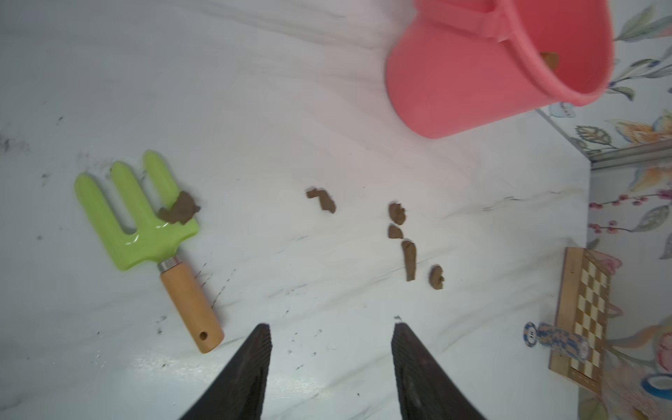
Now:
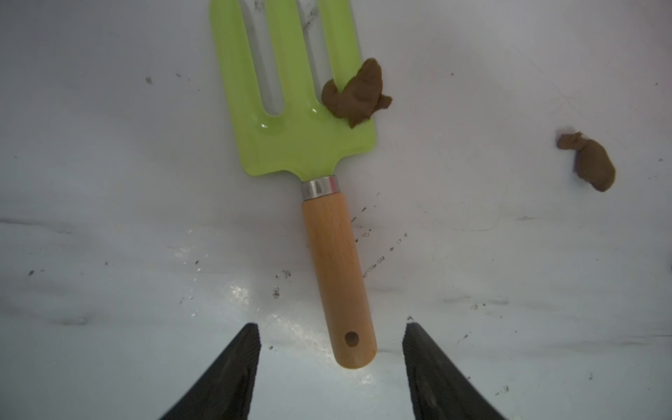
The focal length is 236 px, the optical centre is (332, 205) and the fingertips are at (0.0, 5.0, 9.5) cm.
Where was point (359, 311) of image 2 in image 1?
[205, 320]
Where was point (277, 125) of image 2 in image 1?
[133, 238]
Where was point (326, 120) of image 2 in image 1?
[165, 226]
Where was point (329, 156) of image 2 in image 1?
[171, 244]
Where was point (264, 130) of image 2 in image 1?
[125, 244]
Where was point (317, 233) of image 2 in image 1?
[173, 288]
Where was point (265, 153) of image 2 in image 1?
[128, 254]
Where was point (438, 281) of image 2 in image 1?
[262, 287]
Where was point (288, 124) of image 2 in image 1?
[140, 235]
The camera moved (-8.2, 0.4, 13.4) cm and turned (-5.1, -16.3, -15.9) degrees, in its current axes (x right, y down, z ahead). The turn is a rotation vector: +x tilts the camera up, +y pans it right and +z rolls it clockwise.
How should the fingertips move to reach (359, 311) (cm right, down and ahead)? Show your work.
Same point in image 1: (205, 320)
Lens distortion: small
With the camera's turn undone = (205, 320) rotated by (5.1, 16.3, 15.9) degrees = (264, 259)
Disparity in x = 264 - 359 = -95 px
Pixels from centre = 264 - 332 = -68 px
Depth = (focal length * move right - pixels from centre * move ahead) / disparity = (236 * (-8.2) - (-68) * 13.4) / (-95) = (-1935.2 - (-911.2)) / (-95) = -1024 / (-95) = 10.8 cm
Right of the camera ≈ 1.2 cm
Down from the camera ≈ 4.6 cm
From the fingertips = (right, down, depth) - fingertips = (1.2, 4.6, 10.8) - (0.0, 5.0, 9.5) = (1.2, -0.4, 1.3) cm
Between the fingers? maybe
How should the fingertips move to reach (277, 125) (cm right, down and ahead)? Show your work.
Same point in image 1: (133, 238)
Lens distortion: small, but non-square pixels can throw off triangulation
Estimated depth ≈ 11.4 cm
Right of the camera ≈ -2.7 cm
Down from the camera ≈ -3.6 cm
From the fingertips = (right, down, depth) - fingertips = (-2.7, -3.6, 11.4) - (0.0, 5.0, 9.5) = (-2.7, -8.6, 1.9) cm
Between the fingers? no
